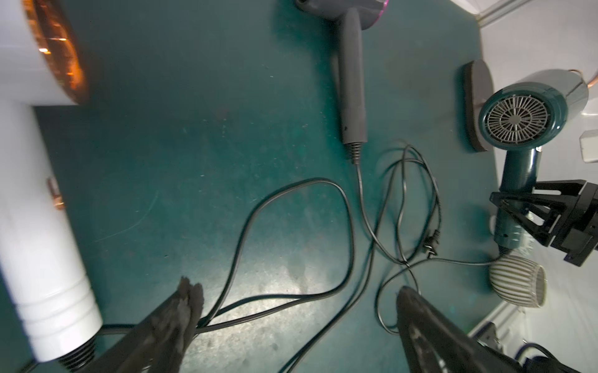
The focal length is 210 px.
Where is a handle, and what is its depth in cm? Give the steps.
Pixel: (353, 127)
Edges: (339, 76), (363, 75)
Size in the image = √((363 - 339)² + (76 - 75)²) = 24 px
Actual size ≈ 3.1 cm
Depth = focal length · actual size / size in the image = 210 · 3.1 / 24 = 27.1 cm
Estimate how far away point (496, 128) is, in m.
0.279
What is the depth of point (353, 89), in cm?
28.1
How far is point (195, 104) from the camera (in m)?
0.218
